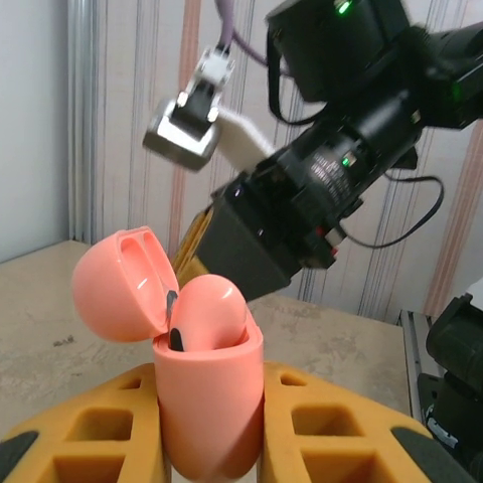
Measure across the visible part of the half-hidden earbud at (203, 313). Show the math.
Actual size ≈ 1.5 cm
Edges: (171, 313), (247, 313)
Size in the image = 247 - 171 = 76 px
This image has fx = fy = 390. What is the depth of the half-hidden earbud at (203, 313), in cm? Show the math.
Depth = focal length * actual size / size in the image = 390 * 1.5 / 76 = 7.7 cm
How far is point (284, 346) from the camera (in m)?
0.568
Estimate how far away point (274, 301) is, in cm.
70.6
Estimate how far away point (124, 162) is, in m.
0.875
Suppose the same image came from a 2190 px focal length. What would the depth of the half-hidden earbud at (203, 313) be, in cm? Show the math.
Depth = focal length * actual size / size in the image = 2190 * 1.5 / 76 = 43.2 cm
